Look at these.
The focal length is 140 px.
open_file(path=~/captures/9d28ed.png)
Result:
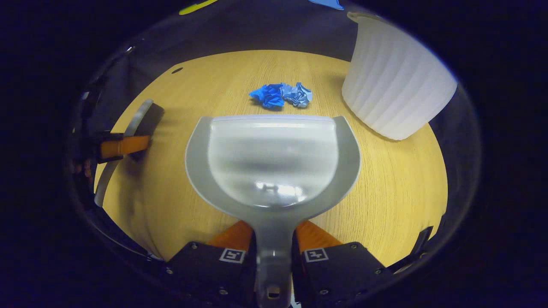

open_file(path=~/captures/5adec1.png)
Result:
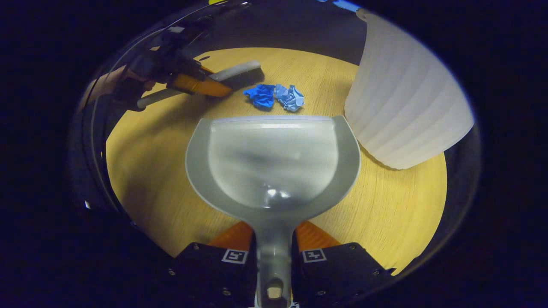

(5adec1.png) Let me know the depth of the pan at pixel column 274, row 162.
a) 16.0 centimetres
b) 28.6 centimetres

a

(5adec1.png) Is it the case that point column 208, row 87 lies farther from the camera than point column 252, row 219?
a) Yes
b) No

a

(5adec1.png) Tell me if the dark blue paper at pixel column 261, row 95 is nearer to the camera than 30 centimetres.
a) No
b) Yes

b

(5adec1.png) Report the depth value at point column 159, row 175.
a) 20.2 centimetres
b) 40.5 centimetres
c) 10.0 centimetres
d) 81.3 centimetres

a

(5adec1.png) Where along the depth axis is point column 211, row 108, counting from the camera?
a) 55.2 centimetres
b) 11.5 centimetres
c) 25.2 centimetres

c

